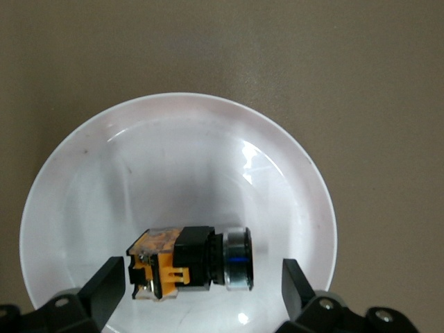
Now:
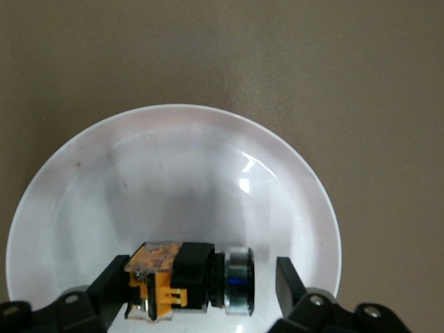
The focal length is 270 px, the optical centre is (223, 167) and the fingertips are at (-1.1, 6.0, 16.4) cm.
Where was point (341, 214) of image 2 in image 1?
[337, 199]
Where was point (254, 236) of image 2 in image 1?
[253, 220]
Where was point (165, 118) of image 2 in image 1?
[167, 107]
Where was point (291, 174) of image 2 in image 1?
[288, 160]
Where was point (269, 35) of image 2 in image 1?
[266, 27]
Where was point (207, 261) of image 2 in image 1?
[207, 241]
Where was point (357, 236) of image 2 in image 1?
[353, 221]
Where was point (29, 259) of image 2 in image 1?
[40, 248]
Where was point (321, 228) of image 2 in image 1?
[317, 212]
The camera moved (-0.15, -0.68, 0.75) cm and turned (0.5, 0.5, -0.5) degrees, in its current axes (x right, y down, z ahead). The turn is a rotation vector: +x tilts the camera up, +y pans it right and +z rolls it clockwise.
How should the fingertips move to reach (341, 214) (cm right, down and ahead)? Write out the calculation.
Same point in image 1: (337, 199)
Lens distortion: small
With the camera's turn undone = (337, 199) rotated by (-0.5, -0.5, 0.5) degrees = (334, 202)
Parallax in y = 202 − 214 = -12 px
Pixels from centre = 202 − 167 = 35 px
Depth = (focal length × move down − pixels from centre × move ahead) / parallax = (270 × (-0.68) − 35 × 0.75) / (-12) = (-183.6 − 26.25) / (-12) = -209.85 / (-12) = 17.5 cm
Right of the camera = (x − centre x) × depth / focal length = (341 − 223) × 17.5 / 270 = 7.6 cm
Down from the camera = (y − centre y) × depth / focal length = (214 − 167) × 17.5 / 270 = 3.0 cm
Offset = (right, down, depth) − fingertips = (7.6, 3.0, 17.5) − (-1.1, 6.0, 16.4) = (8.7, -3.0, 1.1) cm
Would closing now pinch that exact spot? no
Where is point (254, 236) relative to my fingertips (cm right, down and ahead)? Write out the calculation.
Same point in image 1: (253, 220)
Lens distortion: small, but the parallax is too slight for a reliable depth
Depth ≈ 16.9 cm
Right of the camera = (x − centre x) × depth / focal length = (254 − 223) × 16.9 / 270 = 1.9 cm
Down from the camera = (y − centre y) × depth / focal length = (236 − 167) × 16.9 / 270 = 4.3 cm
Offset = (right, down, depth) − fingertips = (1.9, 4.3, 16.9) − (-1.1, 6.0, 16.4) = (3.0, -1.7, 0.5) cm
Would closing now pinch that exact spot? maybe
